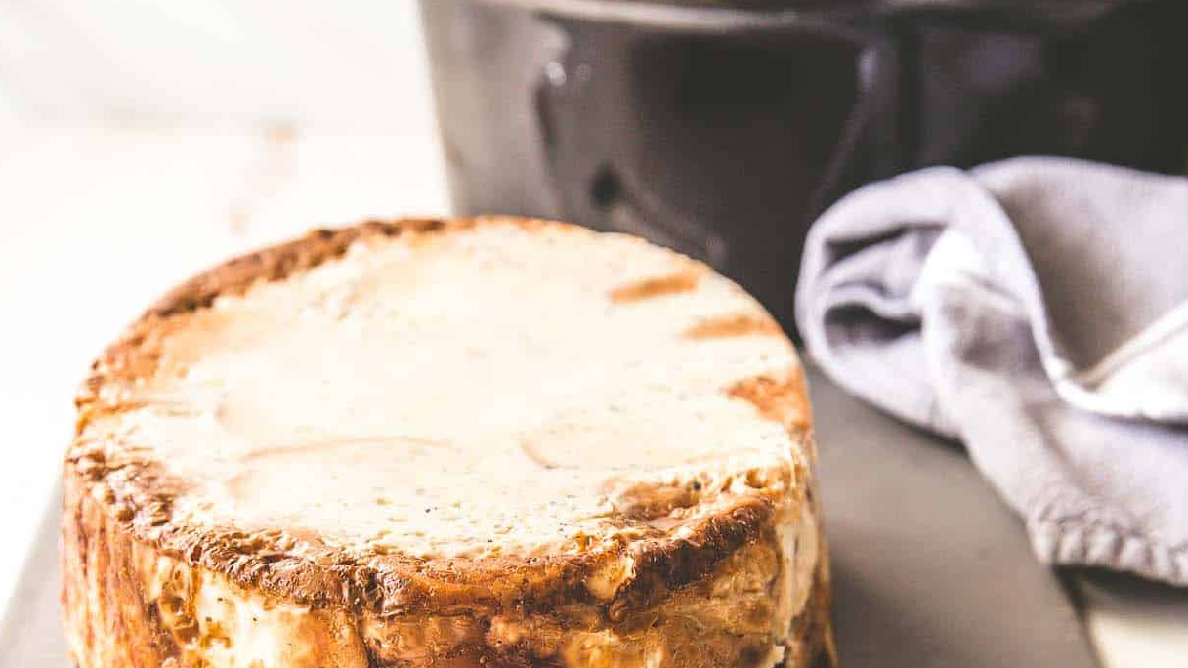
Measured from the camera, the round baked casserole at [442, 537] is 62 cm away.
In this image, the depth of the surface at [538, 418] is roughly 67 cm.
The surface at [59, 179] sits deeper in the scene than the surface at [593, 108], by 25 cm.
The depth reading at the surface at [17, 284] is 99 cm.
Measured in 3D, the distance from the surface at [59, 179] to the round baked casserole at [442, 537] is 55 cm.
